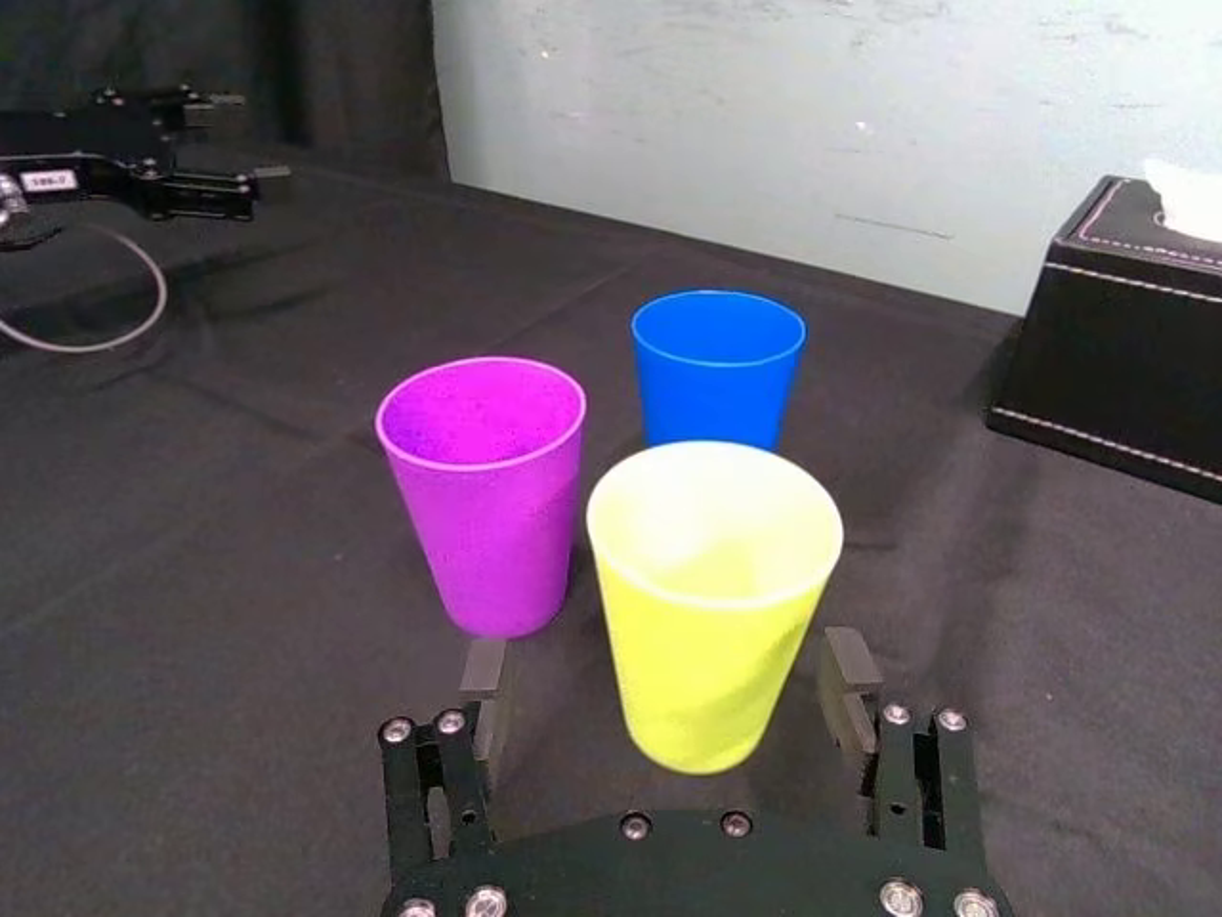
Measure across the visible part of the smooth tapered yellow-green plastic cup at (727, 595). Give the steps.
Physical span: about 9.0 cm
Endpoints: (698, 442), (757, 744)
Span in the image = sqrt((757 - 698)^2 + (744 - 442)^2) = 308 px
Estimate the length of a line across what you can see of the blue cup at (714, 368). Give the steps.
Physical span: about 5.6 cm
Endpoints: (637, 366), (795, 371)
Span in the image = sqrt((795 - 637)^2 + (371 - 366)^2) = 158 px
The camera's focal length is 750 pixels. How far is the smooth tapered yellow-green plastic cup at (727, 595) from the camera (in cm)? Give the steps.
Depth = focal length * physical span / span in the image = 750 * 9.0 / 308 = 21.9 cm
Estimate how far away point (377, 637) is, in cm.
26.2
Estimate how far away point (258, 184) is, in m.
0.403
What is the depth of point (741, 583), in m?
0.228
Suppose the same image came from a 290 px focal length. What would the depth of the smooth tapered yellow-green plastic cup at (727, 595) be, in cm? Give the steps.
Depth = focal length * physical span / span in the image = 290 * 9.0 / 308 = 8.5 cm
